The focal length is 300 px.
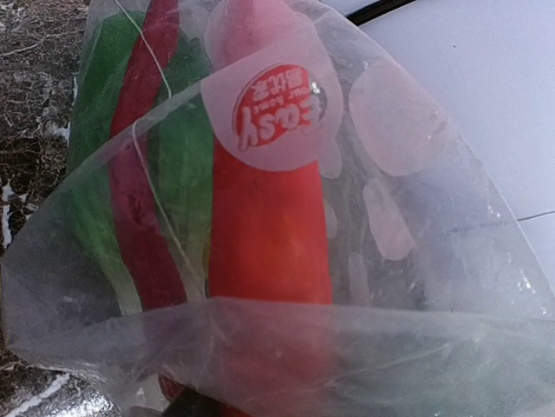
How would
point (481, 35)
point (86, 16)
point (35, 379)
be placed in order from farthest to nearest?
point (481, 35) → point (86, 16) → point (35, 379)

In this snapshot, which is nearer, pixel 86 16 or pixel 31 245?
pixel 31 245

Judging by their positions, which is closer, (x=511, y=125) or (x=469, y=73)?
(x=511, y=125)

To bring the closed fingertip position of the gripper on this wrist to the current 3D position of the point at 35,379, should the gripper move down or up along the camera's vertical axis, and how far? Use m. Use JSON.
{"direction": "down", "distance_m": 0.050}

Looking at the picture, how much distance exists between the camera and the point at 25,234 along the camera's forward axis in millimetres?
139

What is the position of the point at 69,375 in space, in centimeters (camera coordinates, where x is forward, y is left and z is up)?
(14.0, 12.8, -10.6)

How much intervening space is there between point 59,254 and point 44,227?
0.02 meters

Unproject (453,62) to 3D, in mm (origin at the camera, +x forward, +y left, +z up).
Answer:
(557, -436, 349)

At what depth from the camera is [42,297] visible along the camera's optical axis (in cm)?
13.6

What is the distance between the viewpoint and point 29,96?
0.481 ft

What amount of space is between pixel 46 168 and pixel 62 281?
0.238 feet

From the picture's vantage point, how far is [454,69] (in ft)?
1.83

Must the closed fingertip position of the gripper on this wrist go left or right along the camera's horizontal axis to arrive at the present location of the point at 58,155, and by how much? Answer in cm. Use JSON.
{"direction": "left", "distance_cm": 14.4}

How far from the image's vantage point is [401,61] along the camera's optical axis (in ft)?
2.11

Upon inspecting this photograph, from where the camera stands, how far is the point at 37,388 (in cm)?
12.1

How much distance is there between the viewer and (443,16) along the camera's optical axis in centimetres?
54.1

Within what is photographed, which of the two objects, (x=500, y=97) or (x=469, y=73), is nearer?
(x=500, y=97)

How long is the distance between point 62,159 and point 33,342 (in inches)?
4.67

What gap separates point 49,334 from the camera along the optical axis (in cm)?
13.0

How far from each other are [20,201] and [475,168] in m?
0.77

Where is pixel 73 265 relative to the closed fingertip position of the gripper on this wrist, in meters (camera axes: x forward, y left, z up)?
(0.058, 0.121, 0.020)

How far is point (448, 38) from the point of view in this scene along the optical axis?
549 mm

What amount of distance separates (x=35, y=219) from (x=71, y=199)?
29 millimetres

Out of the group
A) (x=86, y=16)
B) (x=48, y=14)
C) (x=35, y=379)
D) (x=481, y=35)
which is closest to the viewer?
(x=35, y=379)

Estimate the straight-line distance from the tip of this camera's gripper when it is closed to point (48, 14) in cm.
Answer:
28.2

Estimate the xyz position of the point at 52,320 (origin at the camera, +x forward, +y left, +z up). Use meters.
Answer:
(0.135, 0.128, -0.065)

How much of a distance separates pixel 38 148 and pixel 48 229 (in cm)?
5.4
